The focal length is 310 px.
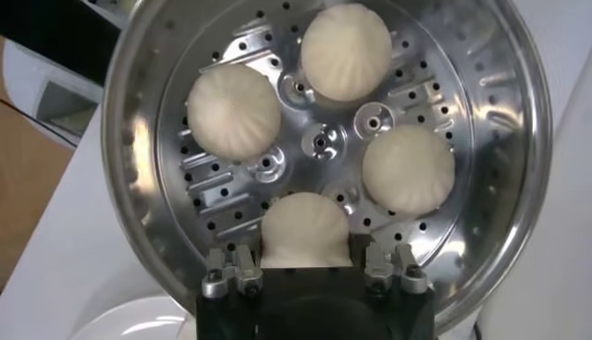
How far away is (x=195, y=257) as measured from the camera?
0.24 metres

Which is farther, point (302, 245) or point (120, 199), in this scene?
point (302, 245)

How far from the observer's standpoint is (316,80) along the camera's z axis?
9.32 inches

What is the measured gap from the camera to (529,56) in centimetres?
20.8

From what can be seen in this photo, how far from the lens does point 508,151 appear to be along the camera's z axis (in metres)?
0.23

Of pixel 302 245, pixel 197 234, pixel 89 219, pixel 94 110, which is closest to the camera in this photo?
pixel 302 245

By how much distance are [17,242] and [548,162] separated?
149.1 centimetres

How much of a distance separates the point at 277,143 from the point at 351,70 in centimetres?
8.6

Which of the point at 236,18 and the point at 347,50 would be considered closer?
the point at 347,50

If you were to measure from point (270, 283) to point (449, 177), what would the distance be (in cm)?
15.3

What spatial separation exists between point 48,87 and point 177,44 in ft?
3.03

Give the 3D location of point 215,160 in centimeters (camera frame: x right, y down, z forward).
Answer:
(-7.0, -1.3, 26.2)

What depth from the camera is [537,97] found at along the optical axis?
0.21 meters

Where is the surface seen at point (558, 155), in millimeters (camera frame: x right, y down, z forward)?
(376, -29, 435)

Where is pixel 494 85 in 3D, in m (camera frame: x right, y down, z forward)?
(0.152, -0.070, 0.234)

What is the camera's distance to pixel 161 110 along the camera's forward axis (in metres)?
0.25

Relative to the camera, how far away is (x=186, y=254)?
0.24 m

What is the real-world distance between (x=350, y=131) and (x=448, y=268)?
0.438 ft

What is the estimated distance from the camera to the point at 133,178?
0.682 feet

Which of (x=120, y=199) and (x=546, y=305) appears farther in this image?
(x=546, y=305)

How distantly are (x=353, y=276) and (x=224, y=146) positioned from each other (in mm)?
133

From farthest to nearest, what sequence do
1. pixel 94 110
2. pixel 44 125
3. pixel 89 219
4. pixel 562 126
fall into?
pixel 94 110 → pixel 44 125 → pixel 562 126 → pixel 89 219

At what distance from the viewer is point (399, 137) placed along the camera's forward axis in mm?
244
